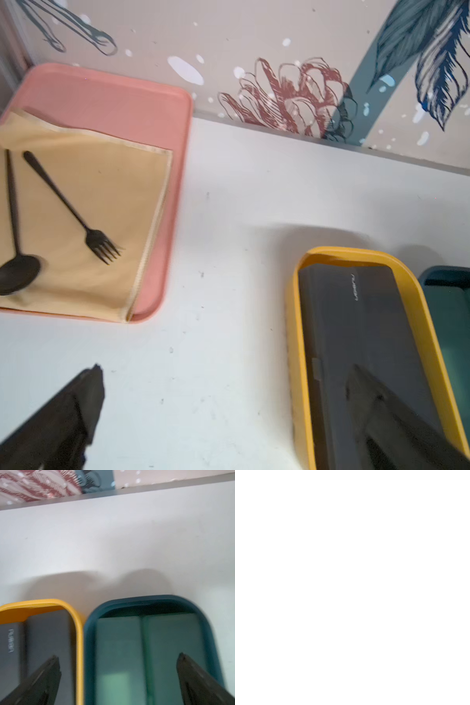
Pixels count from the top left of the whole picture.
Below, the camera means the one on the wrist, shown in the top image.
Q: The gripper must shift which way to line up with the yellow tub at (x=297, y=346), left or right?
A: right
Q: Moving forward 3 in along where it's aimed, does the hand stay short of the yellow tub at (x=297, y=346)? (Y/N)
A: Y.
